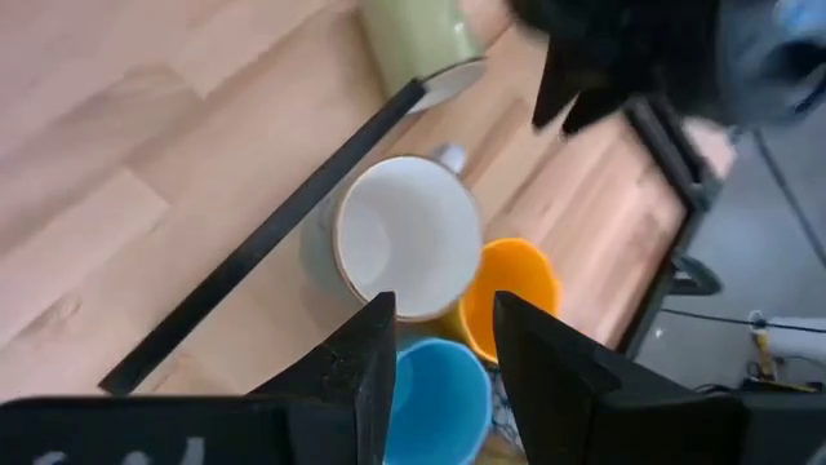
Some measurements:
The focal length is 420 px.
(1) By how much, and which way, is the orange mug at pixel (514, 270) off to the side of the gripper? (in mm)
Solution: Around 71 mm to the right.
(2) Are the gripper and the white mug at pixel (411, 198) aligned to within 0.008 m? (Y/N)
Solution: N.
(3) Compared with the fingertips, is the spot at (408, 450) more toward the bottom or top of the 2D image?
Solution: The spot at (408, 450) is closer to the bottom edge than the fingertips.
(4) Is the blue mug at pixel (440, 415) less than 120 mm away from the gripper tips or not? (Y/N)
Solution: N.
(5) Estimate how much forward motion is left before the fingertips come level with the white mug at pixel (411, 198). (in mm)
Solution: The white mug at pixel (411, 198) is 159 mm ahead.
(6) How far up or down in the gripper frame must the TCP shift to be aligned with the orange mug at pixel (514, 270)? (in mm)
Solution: The up/down offset of the orange mug at pixel (514, 270) from the tool axis, in gripper coordinates, is 85 mm down.
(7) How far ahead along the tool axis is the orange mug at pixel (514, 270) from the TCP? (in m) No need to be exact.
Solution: Approximately 0.20 m.
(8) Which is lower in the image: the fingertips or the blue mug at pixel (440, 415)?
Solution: The blue mug at pixel (440, 415) is lower in the image.
